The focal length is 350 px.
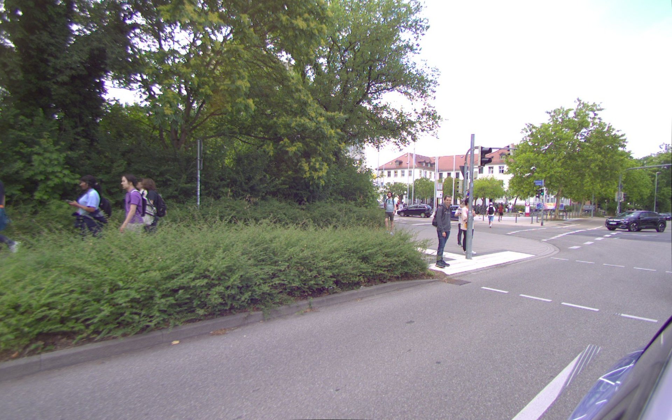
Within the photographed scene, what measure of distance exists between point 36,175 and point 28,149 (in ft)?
2.28

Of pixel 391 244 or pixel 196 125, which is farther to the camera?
pixel 196 125

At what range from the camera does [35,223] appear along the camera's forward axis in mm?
8151

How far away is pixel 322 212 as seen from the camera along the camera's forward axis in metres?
13.7

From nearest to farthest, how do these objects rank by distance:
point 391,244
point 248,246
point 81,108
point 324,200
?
point 248,246 → point 391,244 → point 81,108 → point 324,200

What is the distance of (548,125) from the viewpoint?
35567 millimetres

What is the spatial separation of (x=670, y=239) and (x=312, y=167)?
1884 centimetres

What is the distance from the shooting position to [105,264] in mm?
3841

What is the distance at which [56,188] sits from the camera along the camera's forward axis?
359 inches

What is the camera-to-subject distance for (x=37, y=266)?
3.88 metres

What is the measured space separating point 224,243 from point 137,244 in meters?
1.08

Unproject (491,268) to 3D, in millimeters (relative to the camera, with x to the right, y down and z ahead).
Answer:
(3884, 1468, 8425)

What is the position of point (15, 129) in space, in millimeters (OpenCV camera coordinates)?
(-7978, -1865, 8776)

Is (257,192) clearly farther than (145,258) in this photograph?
Yes

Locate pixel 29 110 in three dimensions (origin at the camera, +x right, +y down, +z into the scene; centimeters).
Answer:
(-877, -268, 1009)

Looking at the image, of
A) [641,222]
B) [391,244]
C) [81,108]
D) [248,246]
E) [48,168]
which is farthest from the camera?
[641,222]

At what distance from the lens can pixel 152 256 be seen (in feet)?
14.1

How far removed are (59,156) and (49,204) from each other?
1.20 metres

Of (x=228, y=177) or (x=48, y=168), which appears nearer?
(x=48, y=168)

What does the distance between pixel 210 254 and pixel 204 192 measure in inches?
313

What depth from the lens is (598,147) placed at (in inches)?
1310

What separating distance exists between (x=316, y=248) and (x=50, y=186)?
25.4 ft

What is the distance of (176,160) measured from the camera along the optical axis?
11917 mm
